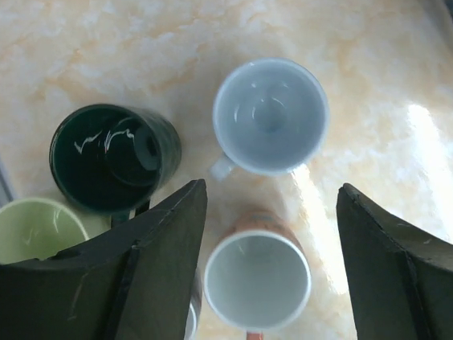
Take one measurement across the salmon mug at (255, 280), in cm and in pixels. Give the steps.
Actual size ~ 8.0 cm
Opposite edges: (204, 280), (311, 280)
Size in pixels = 311 - 204 = 107 px
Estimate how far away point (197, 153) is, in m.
0.35
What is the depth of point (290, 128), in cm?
31.6
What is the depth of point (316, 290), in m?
0.37
